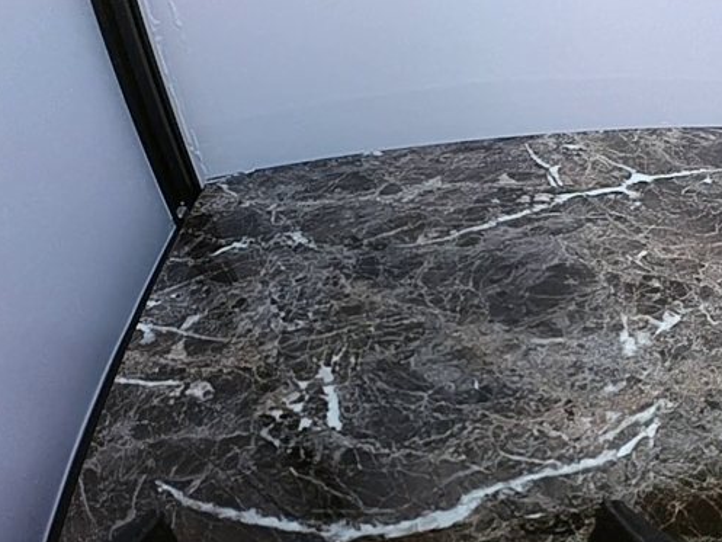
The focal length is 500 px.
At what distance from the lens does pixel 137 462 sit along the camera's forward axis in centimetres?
21.6

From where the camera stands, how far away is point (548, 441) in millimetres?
191

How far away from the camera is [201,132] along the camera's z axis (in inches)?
17.65

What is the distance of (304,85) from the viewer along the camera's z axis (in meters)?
0.418

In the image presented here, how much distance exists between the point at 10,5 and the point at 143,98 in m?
0.163

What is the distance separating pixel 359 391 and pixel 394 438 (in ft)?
0.104

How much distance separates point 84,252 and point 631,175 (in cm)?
40.9

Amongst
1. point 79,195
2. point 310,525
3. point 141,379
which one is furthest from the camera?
point 79,195

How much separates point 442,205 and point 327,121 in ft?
0.527

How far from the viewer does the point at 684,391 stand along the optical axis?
192 millimetres

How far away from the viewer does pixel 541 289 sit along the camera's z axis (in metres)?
0.260

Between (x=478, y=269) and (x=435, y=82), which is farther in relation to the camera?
(x=435, y=82)

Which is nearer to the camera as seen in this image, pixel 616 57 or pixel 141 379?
pixel 141 379

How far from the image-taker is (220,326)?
0.927 ft

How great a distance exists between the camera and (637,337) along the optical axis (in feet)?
0.728

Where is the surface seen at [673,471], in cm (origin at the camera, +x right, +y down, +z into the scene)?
(12.8, 8.2, 16.5)

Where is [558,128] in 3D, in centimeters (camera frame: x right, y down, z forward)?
(18.4, -13.3, 42.8)

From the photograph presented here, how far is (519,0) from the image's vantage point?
0.362m

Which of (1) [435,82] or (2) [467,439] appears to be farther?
(1) [435,82]

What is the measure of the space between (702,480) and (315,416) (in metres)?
0.174

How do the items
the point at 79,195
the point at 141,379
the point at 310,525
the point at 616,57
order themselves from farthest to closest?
1. the point at 616,57
2. the point at 79,195
3. the point at 141,379
4. the point at 310,525

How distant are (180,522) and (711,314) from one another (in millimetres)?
281

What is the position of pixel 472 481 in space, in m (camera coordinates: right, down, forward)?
(0.045, 0.085, 0.185)
